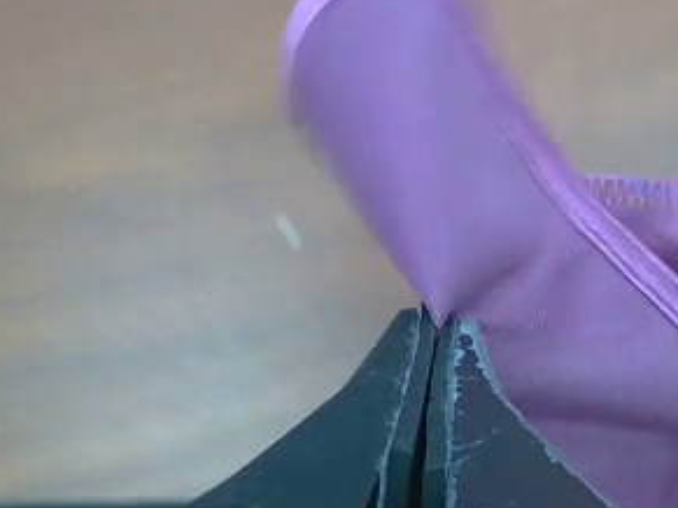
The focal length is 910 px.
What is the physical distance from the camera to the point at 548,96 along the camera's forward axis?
1.299ft

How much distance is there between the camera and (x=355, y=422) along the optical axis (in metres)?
0.100

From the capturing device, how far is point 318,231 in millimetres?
398

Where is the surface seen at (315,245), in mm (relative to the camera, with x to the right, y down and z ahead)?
(-9, -4, 397)

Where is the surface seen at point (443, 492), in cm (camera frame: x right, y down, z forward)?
(0.9, 2.1, 8.1)

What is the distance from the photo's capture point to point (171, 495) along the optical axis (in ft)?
1.274

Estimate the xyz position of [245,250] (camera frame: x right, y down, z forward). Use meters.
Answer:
(-0.038, -0.002, 0.400)

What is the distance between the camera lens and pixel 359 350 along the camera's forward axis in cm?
38.8

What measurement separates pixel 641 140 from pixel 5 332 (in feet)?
0.924

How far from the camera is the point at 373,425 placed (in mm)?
99

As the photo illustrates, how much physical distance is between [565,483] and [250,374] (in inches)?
12.47

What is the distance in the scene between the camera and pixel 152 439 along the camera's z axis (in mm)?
393

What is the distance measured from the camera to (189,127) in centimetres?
41.2

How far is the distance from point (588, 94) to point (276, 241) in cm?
15.2

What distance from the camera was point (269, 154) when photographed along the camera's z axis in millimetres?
406

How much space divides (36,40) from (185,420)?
182mm
